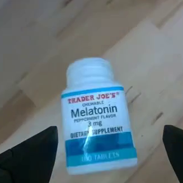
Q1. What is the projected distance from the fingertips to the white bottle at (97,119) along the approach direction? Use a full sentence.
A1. The remaining forward travel before the fingers are even with the white bottle at (97,119) is 17 millimetres.

